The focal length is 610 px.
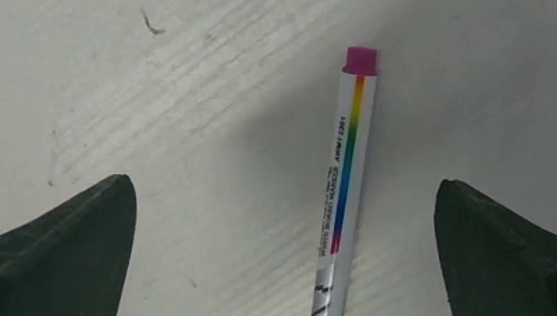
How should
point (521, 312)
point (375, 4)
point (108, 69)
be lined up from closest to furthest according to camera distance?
point (521, 312) → point (375, 4) → point (108, 69)

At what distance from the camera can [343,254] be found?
7.66 inches

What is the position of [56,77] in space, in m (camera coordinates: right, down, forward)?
(-0.073, -0.027, 0.202)

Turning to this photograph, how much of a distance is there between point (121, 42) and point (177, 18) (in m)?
0.02

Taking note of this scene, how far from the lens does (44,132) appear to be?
8.17 inches

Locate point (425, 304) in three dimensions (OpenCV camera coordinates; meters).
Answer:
(0.047, 0.046, 0.197)

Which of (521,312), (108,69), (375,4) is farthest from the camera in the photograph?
(108,69)

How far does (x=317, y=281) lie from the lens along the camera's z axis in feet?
0.65

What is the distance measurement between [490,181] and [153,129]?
0.353ft

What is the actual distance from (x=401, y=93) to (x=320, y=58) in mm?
27

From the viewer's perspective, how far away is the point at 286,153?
0.635ft

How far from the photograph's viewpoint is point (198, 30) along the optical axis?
0.623ft

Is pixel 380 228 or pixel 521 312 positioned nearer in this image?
pixel 521 312

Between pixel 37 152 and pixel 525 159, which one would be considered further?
pixel 37 152

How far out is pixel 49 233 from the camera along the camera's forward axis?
0.11 m

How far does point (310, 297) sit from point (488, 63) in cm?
9.3

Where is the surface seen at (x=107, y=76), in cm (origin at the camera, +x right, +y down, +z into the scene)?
(-5.6, -2.7, 19.9)

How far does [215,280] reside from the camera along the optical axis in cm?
20.8

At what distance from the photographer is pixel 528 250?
97 mm

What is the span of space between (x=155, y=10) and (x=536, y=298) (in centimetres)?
14.2

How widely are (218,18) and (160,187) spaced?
5.9cm

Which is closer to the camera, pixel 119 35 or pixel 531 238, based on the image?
pixel 531 238

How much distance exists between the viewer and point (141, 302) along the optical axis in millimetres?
215
